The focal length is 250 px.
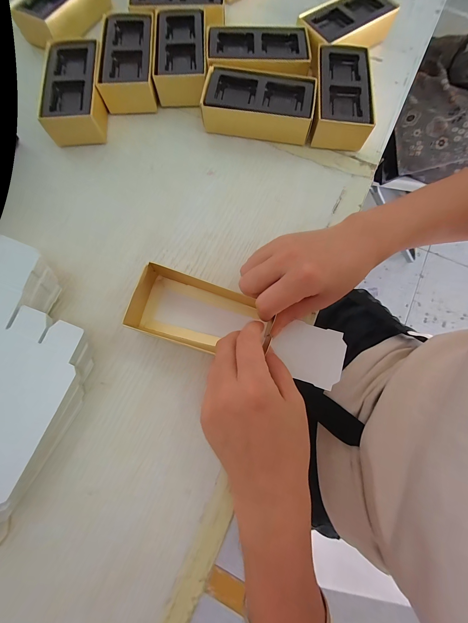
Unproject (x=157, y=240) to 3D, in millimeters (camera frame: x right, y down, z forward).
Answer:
(-78, -73, 254)

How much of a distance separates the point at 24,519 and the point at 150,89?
0.412 metres

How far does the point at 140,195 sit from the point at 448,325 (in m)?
1.195

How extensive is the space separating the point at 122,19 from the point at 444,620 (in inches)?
23.70

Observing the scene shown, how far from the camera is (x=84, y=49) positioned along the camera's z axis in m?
0.280

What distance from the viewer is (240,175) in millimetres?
276

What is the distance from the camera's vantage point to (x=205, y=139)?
28.3 cm

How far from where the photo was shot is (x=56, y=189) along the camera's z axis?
274 mm

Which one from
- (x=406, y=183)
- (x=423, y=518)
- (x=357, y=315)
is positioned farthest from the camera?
(x=406, y=183)

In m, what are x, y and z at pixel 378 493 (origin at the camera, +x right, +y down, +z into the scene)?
(0.134, 0.169, 0.231)

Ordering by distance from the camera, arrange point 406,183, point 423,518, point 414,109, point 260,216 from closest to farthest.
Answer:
1. point 423,518
2. point 260,216
3. point 414,109
4. point 406,183

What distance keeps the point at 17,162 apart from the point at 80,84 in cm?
11.0

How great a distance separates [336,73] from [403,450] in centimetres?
39.9

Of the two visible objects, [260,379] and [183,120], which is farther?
[183,120]

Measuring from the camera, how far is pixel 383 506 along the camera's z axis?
0.220 meters

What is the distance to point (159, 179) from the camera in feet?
0.895

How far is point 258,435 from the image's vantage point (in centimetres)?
14.9

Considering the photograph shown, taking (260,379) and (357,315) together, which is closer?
(260,379)

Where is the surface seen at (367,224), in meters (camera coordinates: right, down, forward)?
(0.109, -0.071, 0.202)

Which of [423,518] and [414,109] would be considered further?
[414,109]

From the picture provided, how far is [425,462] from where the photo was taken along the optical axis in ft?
0.649

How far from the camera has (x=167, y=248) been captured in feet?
0.819

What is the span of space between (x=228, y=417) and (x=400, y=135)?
0.708 metres
